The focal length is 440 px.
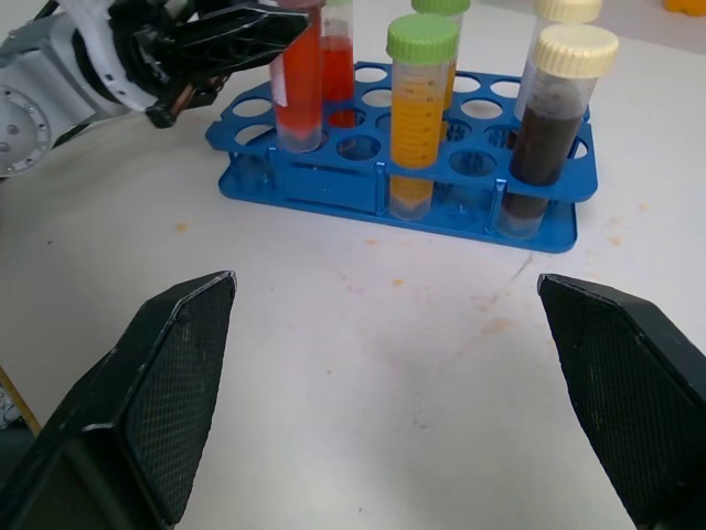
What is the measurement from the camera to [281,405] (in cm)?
21.1

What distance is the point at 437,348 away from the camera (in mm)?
229

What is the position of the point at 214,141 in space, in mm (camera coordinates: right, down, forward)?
(-87, -78, 283)

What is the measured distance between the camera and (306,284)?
0.260 meters

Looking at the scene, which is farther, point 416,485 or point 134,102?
point 134,102

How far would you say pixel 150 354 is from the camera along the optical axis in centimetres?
6.2

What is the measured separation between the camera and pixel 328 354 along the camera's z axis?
8.99 inches

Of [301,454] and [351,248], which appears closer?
[301,454]

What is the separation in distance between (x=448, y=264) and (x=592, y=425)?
0.190 m

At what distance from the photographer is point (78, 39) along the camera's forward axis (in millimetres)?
237

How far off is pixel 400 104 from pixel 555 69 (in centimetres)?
7.4

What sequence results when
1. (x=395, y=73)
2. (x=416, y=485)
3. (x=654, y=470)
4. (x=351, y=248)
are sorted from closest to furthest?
(x=654, y=470) < (x=416, y=485) < (x=395, y=73) < (x=351, y=248)

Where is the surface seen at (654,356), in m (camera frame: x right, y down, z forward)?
(0.046, 0.014, 0.065)

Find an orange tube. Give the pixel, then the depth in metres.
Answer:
(416, 110), 0.228 metres

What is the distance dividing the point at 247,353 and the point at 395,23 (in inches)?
7.15

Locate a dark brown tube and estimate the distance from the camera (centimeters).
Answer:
(557, 123), 21.3 centimeters

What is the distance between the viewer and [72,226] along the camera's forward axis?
0.977ft

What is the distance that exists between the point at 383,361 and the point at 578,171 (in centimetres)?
15.5

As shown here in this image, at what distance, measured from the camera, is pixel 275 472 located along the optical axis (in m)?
0.192
